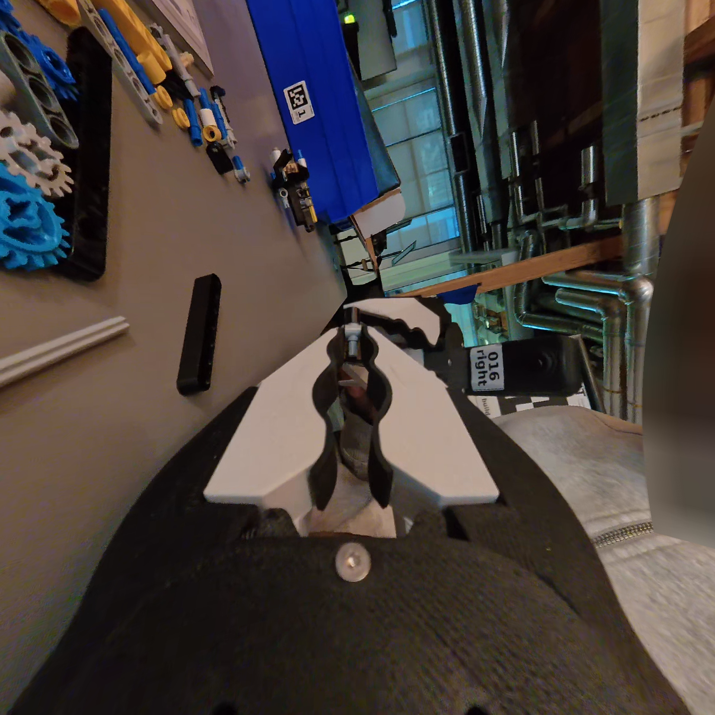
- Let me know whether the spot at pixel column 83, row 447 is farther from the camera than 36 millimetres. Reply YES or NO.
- YES.
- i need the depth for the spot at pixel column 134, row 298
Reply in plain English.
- That's 95 millimetres.
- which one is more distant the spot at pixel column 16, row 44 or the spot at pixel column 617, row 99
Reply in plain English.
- That's the spot at pixel column 617, row 99.
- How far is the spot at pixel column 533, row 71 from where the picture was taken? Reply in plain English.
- Roughly 3457 millimetres from the viewpoint.
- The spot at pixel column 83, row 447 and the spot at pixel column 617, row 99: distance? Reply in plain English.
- I'd say 3207 millimetres.
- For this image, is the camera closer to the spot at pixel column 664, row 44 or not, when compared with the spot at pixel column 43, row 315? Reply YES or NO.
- NO.
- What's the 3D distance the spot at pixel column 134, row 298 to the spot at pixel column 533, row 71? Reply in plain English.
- 5142 millimetres
